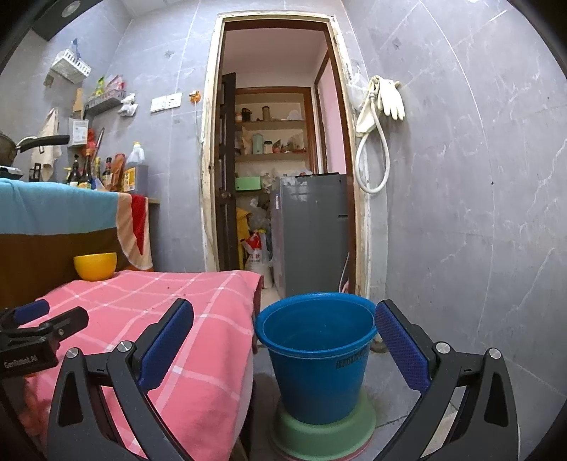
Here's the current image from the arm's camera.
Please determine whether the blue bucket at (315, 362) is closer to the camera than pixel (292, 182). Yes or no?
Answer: yes
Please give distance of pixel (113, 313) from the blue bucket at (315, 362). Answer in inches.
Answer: approx. 13.7in
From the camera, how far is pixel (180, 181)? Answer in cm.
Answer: approx. 88.9cm
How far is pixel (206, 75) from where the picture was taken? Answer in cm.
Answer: approx. 84.4cm
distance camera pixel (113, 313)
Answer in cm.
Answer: approx. 26.1cm
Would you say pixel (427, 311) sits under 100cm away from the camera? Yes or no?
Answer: yes
